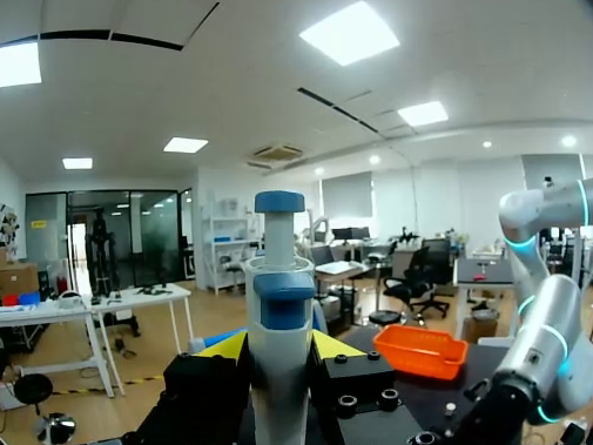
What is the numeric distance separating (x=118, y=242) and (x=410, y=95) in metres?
6.133

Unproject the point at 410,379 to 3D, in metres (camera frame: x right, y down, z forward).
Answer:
(0.335, 0.436, 0.552)

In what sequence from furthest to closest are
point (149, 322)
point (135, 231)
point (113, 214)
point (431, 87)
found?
point (135, 231), point (113, 214), point (149, 322), point (431, 87)

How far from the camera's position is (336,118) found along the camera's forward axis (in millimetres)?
3144

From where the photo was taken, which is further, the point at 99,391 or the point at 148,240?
the point at 148,240

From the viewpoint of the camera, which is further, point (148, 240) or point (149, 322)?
point (148, 240)

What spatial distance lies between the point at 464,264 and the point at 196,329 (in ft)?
10.485

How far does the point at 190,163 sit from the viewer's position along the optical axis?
4695 mm

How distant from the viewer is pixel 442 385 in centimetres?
48.7

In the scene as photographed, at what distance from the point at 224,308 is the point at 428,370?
137.62 inches

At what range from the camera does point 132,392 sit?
4.134ft

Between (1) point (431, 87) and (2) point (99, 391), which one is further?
(1) point (431, 87)

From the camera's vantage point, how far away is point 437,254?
303.3 cm

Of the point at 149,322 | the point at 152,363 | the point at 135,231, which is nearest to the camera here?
the point at 152,363

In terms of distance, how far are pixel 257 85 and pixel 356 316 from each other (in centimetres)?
296.7

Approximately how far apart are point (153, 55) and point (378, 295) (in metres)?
3.314

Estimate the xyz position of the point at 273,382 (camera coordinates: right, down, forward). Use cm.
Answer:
(-0.9, 6.5, 8.7)

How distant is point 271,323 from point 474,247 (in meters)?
5.446

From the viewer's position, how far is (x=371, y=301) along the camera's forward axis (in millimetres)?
3577

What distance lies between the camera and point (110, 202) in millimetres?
4568

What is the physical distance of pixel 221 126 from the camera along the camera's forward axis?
313.9 cm

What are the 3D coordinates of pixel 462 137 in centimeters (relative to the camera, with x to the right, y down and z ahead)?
(271.7, -141.7, 325.8)

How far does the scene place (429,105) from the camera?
2461 millimetres
